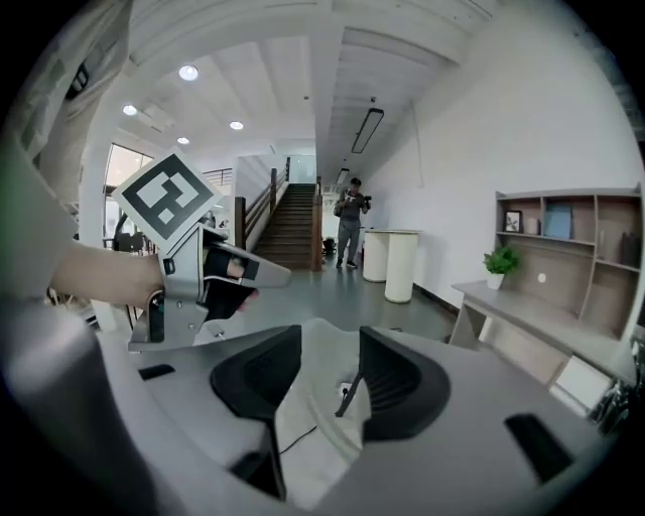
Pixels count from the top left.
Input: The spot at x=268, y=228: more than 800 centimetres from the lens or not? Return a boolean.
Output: False
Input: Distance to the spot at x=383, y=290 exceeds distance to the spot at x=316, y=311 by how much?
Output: My estimate is 48 centimetres.
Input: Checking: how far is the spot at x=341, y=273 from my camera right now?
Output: That's 260 centimetres.
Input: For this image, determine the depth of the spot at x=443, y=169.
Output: Depth: 118 centimetres.
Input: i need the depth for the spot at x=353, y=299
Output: It's about 156 centimetres away.
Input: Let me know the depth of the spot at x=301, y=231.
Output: Looks like 370 centimetres.
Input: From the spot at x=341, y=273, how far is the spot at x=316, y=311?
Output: They're about 135 centimetres apart.
